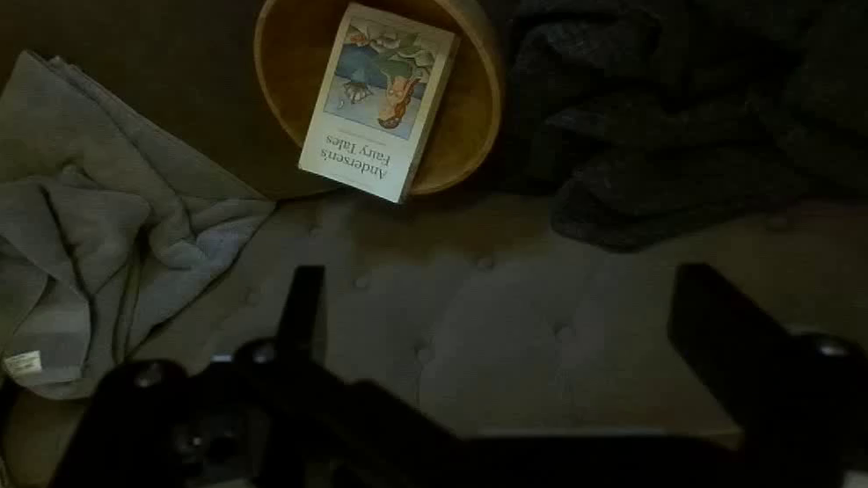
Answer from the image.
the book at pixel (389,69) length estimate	19.0 cm
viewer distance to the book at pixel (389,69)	70.2 cm
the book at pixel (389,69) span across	13.1 cm
